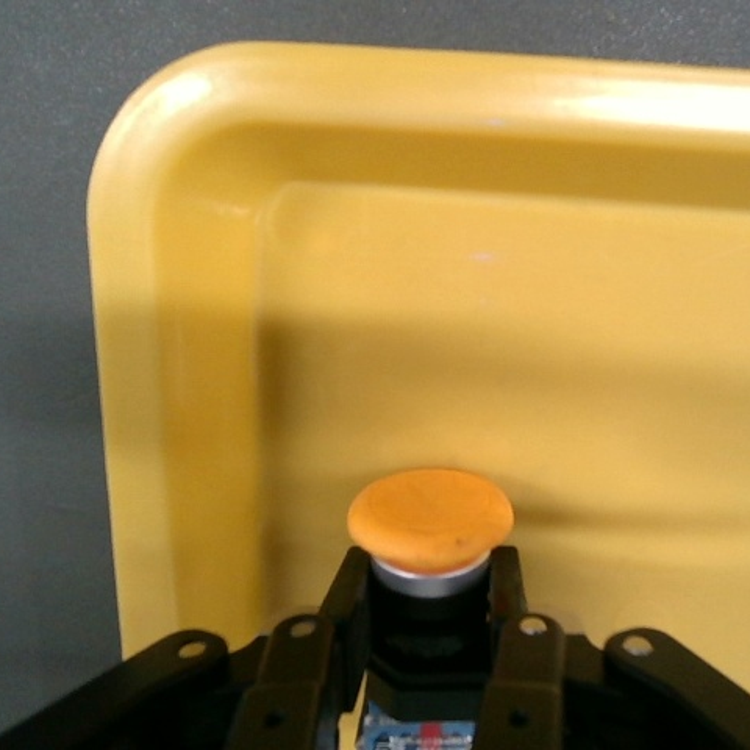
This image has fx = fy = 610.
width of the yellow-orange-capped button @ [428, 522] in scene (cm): 3.9
